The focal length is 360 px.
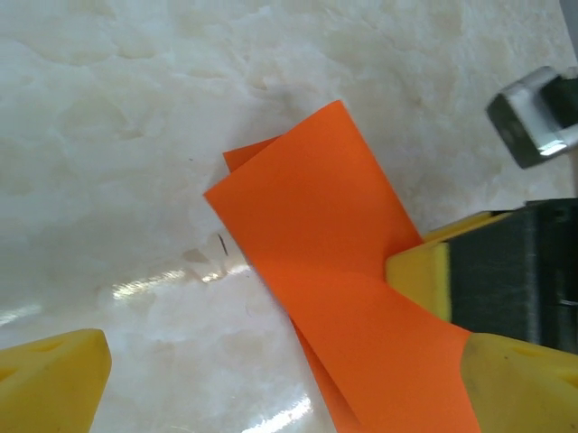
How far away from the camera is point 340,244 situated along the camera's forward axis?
197 millimetres

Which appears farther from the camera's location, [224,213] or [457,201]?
[457,201]

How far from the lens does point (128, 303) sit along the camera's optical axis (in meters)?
0.168

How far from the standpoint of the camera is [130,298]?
6.62 inches

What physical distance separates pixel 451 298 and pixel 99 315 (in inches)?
6.02

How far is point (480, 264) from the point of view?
0.451 feet

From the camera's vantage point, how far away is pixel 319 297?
0.201 meters

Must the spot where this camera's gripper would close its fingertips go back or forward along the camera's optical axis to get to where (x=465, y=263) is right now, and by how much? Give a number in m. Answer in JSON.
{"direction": "forward", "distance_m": 0.046}

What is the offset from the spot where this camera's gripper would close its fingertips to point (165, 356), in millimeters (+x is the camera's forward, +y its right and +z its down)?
(78, -58, 33)

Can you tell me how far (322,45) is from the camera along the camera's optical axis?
25.8 centimetres

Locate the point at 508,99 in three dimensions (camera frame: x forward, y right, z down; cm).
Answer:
(15.3, 9.8, -5.2)

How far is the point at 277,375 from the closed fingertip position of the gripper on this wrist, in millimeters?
117

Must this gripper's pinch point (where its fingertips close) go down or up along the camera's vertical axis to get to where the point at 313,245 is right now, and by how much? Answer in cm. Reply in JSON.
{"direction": "up", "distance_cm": 2.0}

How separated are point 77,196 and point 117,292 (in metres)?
0.049

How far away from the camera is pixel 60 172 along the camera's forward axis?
0.163 m

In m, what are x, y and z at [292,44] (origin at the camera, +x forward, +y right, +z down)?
(0.244, 0.006, -0.121)

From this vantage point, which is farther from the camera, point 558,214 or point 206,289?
point 206,289

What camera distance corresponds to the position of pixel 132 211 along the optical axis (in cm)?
17.5

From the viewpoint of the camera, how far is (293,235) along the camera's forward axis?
0.199 meters

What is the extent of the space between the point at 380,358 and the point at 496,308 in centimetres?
8.1

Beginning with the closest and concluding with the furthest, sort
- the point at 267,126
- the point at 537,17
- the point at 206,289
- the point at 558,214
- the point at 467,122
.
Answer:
the point at 558,214 < the point at 206,289 < the point at 267,126 < the point at 467,122 < the point at 537,17

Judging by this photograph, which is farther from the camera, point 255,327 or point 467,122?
point 467,122

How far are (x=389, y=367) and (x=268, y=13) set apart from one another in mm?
236

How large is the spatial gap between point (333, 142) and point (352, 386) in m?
0.138

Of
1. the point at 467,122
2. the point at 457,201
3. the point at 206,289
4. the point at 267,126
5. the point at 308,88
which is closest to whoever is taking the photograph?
the point at 206,289

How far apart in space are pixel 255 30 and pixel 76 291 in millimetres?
187

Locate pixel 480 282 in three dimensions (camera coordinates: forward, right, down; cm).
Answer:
(13.8, 7.7, 2.5)
